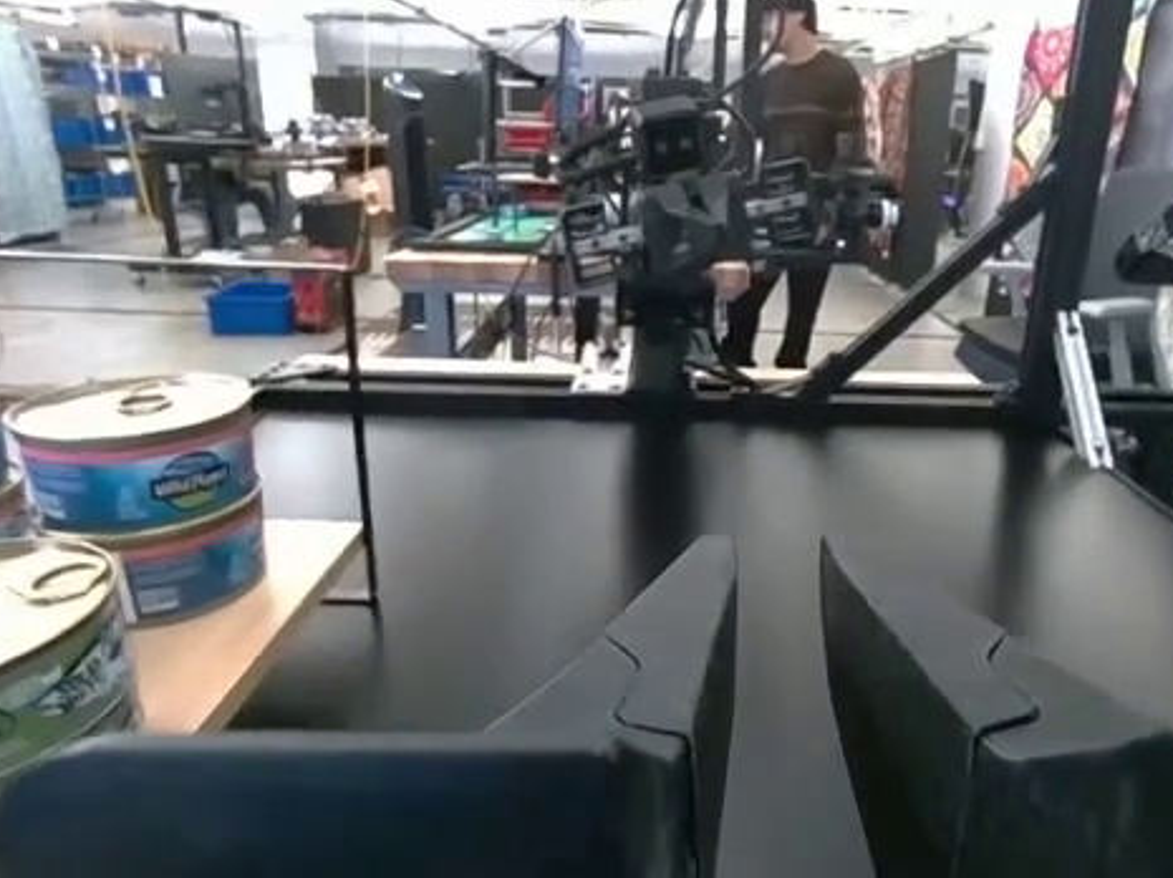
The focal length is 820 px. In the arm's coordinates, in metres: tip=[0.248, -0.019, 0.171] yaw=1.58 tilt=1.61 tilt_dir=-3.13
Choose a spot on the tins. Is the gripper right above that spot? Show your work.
Tins: at (140, 450)
Where the gripper would land: below the picture
Gap right in the picture ≈ -0.235 m
Gap up in the picture ≈ 0.201 m
Picture right, in the arm's axes = (cos(yaw), sin(yaw)) = (cos(1.58), sin(1.58)) = (-0.009, 1.000)
Picture up, in the arm's axes = (-sin(yaw), cos(yaw)) = (-1.000, -0.009)
Move = gap right × picture right + gap up × picture up = -0.235 × (-0.009, 1.000) + 0.201 × (-1.000, -0.009) = (-0.199, -0.237) m
Goal = tip + move = (0.248, -0.019) + (-0.199, -0.237) = (0.049, -0.256) m
Distance to move = √((-0.199)² + (-0.237)²) = 0.309 m
Lined up (within 0.02 m)? 0.309 ≥ 0.02, so no
